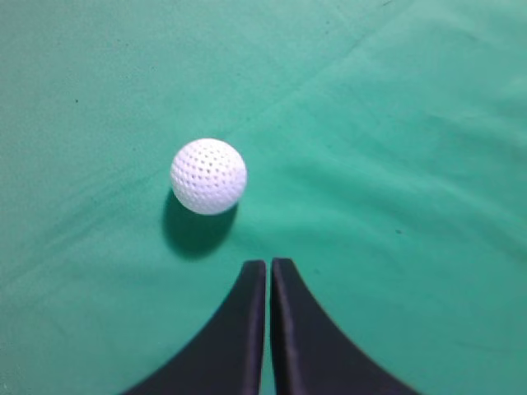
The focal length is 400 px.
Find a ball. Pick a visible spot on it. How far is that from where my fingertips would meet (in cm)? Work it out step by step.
Where the fingertips would meet: at (271, 290), depth ≈ 12.0 cm
Ball: at (207, 170), depth ≈ 20.0 cm
Ahead = object depth - fingertip depth = 20.0 - 12.0 = 8.0 cm
Right of the fingertips ≈ -3.0 cm
Down from the fingertips ≈ -3.8 cm
Distance = √(ahead² + right² + down²) = √(8.0² + (-3.0)² + (-3.8)²) = 9.4 cm
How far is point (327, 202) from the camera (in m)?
0.241
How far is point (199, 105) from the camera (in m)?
0.246
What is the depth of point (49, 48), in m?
0.247
